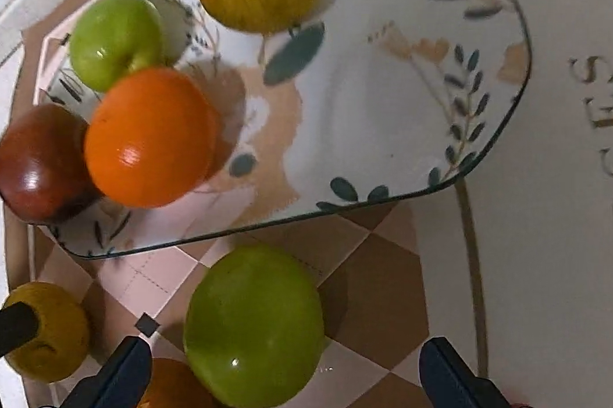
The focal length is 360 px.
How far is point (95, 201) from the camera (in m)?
0.183
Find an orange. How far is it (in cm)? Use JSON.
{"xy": [149, 146], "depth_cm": 12.4}
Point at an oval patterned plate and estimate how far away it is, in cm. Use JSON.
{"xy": [385, 97], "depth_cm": 13.6}
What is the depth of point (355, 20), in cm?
14.1
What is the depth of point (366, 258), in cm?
14.7
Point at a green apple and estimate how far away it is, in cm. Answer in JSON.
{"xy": [252, 330], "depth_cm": 11.2}
